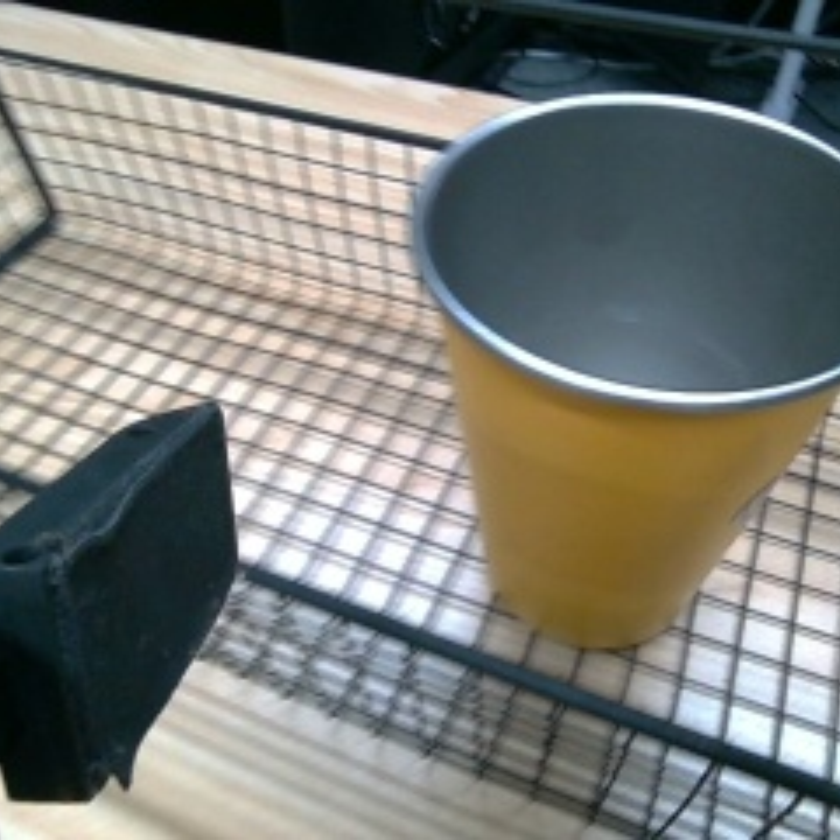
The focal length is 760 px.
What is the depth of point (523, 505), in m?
0.143
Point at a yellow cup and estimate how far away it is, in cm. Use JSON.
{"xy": [670, 257], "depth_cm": 17.7}
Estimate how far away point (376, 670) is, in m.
0.198
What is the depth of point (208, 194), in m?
0.338
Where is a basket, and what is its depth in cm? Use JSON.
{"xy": [68, 246], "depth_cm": 31.4}
